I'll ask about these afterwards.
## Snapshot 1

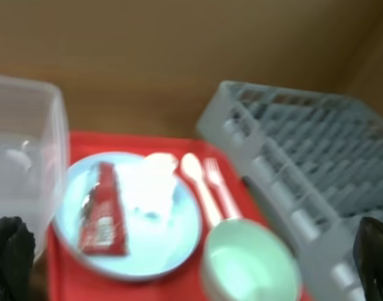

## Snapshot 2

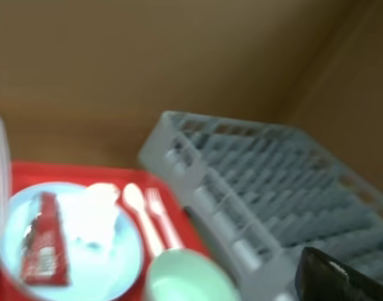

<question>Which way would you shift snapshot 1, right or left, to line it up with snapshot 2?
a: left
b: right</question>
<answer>a</answer>
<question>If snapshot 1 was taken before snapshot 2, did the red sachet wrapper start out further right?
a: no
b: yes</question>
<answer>b</answer>
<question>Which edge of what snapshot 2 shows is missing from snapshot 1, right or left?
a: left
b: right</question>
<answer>b</answer>
